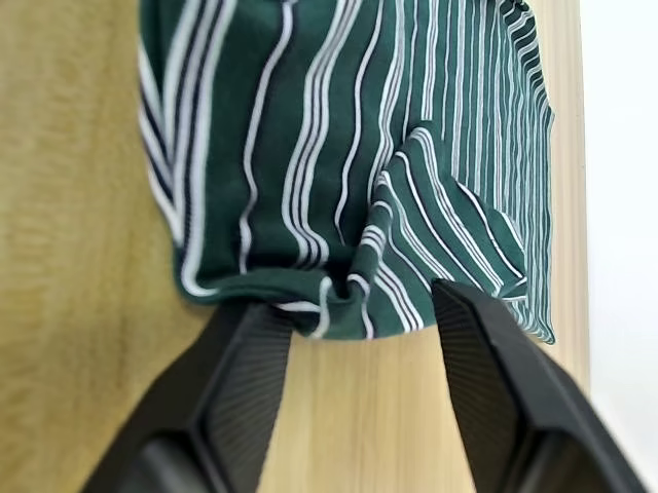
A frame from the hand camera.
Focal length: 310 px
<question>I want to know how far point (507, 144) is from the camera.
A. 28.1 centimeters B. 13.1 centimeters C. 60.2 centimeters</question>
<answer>A</answer>
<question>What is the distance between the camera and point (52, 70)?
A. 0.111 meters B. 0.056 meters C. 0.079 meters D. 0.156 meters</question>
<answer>C</answer>
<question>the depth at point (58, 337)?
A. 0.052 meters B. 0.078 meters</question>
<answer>B</answer>
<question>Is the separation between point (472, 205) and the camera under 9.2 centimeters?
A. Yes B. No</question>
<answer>B</answer>
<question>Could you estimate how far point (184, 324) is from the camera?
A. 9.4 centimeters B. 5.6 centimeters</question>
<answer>A</answer>
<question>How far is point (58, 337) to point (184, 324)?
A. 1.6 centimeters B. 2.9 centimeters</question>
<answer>B</answer>
